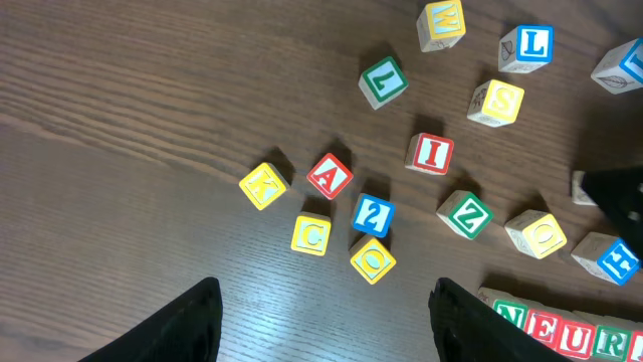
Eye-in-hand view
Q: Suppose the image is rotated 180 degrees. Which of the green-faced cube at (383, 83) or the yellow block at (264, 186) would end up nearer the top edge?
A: The yellow block.
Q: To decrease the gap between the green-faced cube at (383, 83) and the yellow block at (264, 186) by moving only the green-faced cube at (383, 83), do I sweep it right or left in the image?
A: Left.
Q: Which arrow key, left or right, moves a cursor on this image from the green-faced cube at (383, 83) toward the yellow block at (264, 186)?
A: Left.
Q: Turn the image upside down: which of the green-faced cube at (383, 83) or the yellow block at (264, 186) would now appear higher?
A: The yellow block.
